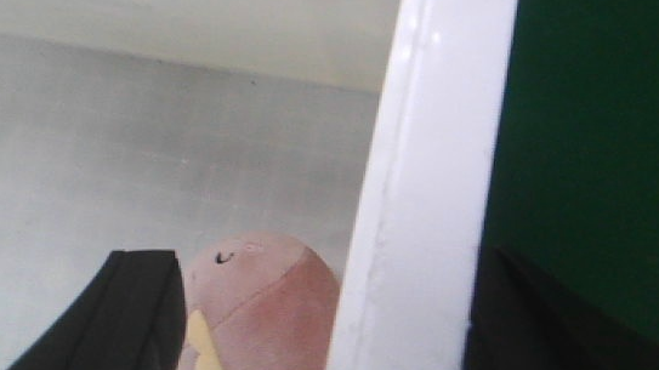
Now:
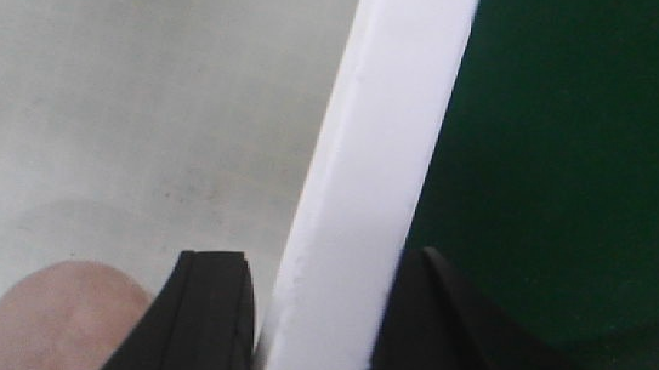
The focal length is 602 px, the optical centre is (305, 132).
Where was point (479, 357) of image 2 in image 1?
on the gripper
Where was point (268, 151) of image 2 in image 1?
[275, 272]
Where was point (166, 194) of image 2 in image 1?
hidden
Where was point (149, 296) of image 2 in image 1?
out of view
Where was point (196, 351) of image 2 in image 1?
on the gripper
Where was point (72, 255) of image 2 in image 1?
out of view
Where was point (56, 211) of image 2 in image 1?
hidden
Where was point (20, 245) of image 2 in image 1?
out of view
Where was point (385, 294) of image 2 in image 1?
moved
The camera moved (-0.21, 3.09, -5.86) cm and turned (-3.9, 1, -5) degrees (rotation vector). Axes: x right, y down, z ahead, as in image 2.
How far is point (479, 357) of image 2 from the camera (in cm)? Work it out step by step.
Same point in image 1: it moves with the camera, so can't triangulate
Estimated depth ~ 7.8 cm
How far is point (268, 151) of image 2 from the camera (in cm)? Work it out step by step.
Same point in image 1: (275, 272)
Lens distortion: small
Without the rotation = (275, 272) rotated by (3.9, -1, 5) degrees = (255, 226)
Parallax in y = 226 - 151 = 75 px
Pixels from centre = 226 - 132 = 94 px
Depth = (focal length * move down - pixels from centre * move ahead) / parallax = (602 * 3.09 - 94 * (-5.86)) / 75 = (1860.18 - (-550.84)) / 75 = 2411.02 / 75 = 32.1 cm
